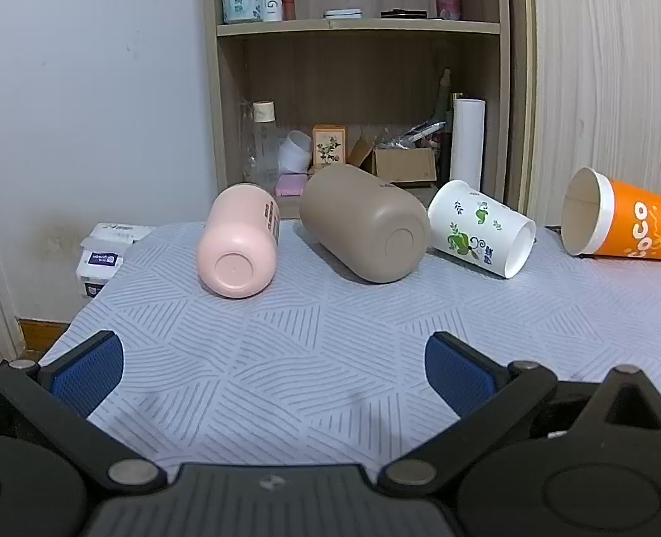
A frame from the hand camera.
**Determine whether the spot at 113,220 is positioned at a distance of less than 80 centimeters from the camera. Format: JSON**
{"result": false}

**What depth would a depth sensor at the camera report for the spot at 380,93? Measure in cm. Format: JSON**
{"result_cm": 97.3}

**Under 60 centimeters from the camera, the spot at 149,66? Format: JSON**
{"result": false}

